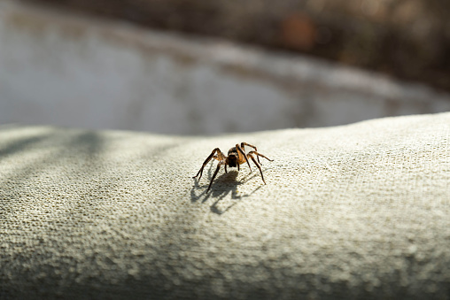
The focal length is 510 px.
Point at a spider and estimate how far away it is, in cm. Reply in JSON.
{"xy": [233, 159], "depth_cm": 16.0}
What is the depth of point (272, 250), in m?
0.12
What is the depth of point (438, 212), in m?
0.12
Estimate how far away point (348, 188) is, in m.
0.14
